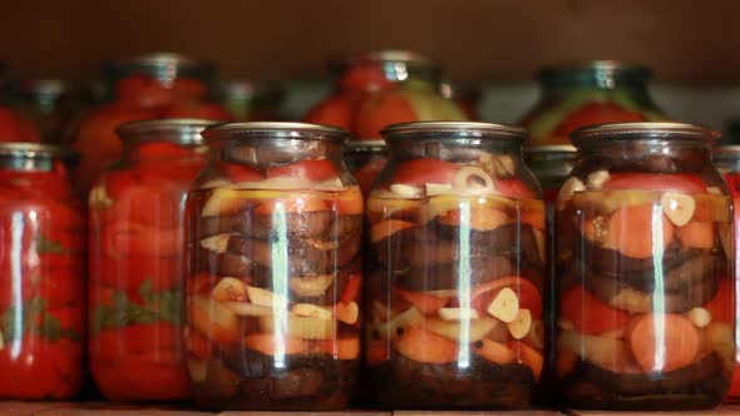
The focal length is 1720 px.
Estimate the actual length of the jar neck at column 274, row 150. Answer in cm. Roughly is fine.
8
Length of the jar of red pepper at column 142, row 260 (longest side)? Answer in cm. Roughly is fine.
17
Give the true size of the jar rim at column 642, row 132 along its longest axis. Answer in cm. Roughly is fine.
8
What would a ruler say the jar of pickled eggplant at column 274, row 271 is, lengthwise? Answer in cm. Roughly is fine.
16
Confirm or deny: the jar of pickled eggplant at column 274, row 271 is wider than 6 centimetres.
yep
